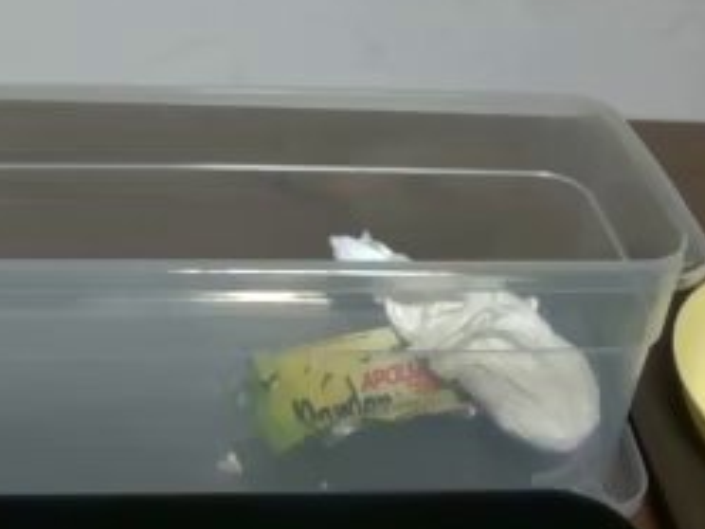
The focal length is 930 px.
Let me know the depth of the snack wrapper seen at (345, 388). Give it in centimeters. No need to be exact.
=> 29 centimeters
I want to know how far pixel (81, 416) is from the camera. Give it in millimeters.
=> 289 millimeters
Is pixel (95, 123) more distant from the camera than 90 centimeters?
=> No
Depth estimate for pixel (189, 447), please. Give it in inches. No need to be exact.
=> 12 inches
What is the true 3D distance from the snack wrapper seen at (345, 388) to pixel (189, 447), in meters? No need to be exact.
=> 0.06 meters
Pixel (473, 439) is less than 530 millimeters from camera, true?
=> Yes
